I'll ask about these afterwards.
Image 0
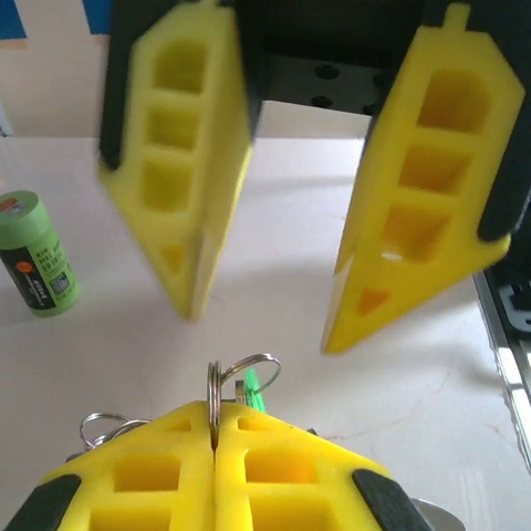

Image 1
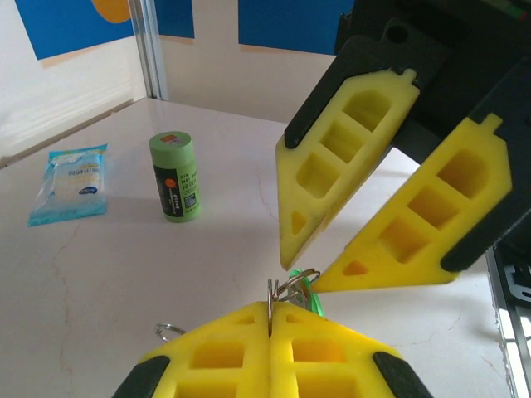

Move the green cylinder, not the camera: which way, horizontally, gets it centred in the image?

Right

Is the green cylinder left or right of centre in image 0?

Left

